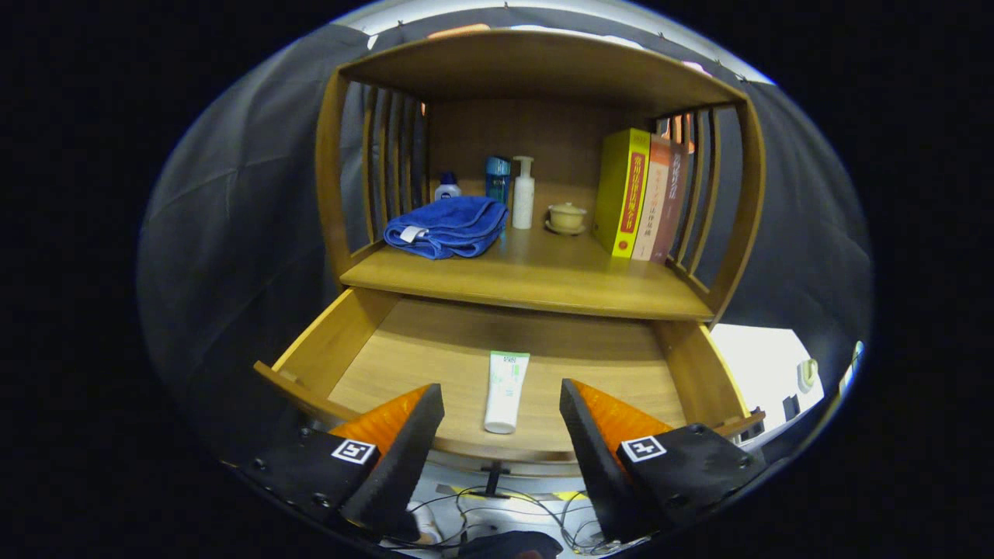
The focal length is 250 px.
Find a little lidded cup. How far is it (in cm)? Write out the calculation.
Location: (567, 217)
Edge pixels: (545, 218), (585, 220)
Size in pixels = √((585 - 545)² + (220 - 218)²) = 40 px
True size ≈ 9.4 cm
Distance from the camera = focal length · true size / size in pixels = 250 · 9.4 / 40 = 58.8 cm
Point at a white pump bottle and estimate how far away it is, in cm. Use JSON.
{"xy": [523, 193], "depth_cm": 56.2}
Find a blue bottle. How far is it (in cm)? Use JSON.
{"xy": [497, 178], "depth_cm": 52.8}
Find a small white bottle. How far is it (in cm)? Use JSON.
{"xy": [447, 187], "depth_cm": 57.2}
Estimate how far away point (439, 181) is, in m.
0.607
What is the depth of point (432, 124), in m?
0.511
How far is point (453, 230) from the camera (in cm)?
41.0
